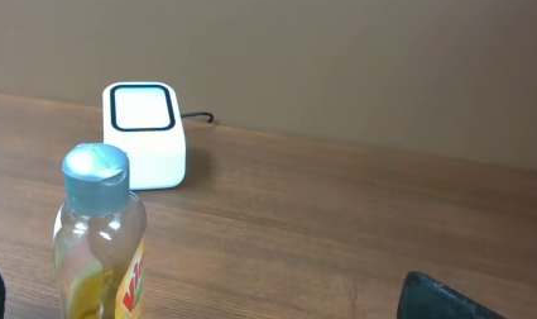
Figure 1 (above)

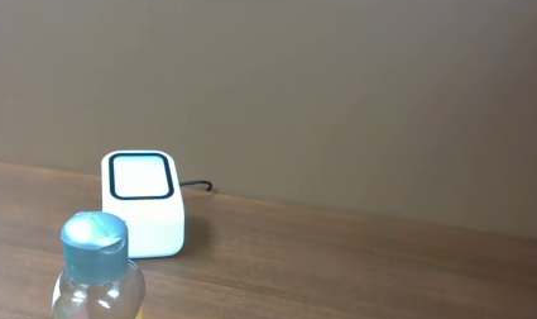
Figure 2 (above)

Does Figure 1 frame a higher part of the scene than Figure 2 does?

no

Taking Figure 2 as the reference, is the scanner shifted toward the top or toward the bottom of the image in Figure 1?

toward the top

